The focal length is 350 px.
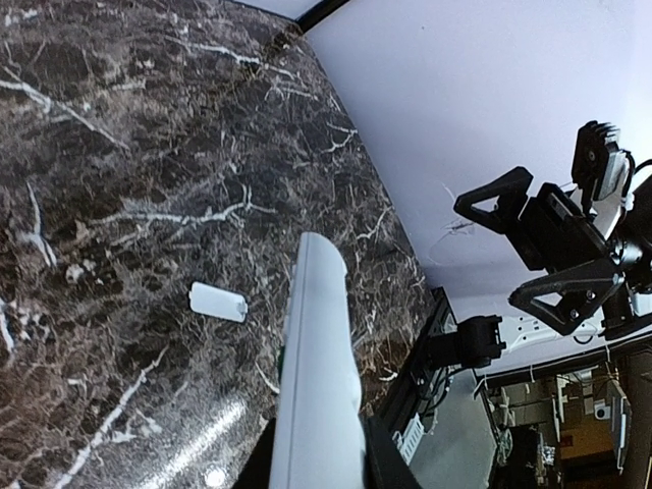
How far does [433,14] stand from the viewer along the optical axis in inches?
24.00

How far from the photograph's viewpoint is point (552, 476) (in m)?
2.590

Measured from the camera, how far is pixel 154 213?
298 mm

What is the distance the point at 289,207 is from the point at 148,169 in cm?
19.8

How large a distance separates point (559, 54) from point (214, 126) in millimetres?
661

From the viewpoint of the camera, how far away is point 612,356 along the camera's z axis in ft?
1.943

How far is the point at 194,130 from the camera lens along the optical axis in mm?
365

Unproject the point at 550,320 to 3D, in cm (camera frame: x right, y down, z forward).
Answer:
(17.0, 5.4, 21.2)

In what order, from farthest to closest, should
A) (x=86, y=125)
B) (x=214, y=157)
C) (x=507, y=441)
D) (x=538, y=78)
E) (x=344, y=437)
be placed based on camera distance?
(x=507, y=441) > (x=538, y=78) > (x=214, y=157) > (x=86, y=125) > (x=344, y=437)

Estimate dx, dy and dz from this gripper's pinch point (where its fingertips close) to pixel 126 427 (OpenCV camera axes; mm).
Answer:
(-148, 84, 123)

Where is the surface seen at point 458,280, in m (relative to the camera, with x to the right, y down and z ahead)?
(0.338, 0.082, 0.787)

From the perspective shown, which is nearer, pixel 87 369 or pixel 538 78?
pixel 87 369

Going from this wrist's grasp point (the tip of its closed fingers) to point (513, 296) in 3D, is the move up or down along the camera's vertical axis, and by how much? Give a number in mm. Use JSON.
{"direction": "up", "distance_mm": 21}

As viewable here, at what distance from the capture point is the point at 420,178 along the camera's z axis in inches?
29.64

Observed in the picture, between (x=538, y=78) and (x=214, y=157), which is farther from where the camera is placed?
(x=538, y=78)

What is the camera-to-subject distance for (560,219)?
0.805ft

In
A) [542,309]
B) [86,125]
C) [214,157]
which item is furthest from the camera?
[214,157]

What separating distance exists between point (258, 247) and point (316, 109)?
0.335 metres

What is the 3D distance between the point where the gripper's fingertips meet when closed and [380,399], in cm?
42.5

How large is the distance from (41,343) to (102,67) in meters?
0.275

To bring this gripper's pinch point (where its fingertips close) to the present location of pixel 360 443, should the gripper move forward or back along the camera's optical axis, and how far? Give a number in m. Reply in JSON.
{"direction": "back", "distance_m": 0.023}

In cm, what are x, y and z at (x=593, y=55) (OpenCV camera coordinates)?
(54.6, -37.7, 46.8)

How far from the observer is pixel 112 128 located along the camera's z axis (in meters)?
0.283

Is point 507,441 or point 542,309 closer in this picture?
point 542,309

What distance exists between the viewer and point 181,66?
37.7 cm

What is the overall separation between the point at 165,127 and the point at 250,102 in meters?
0.162

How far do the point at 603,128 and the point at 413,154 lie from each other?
58.4cm
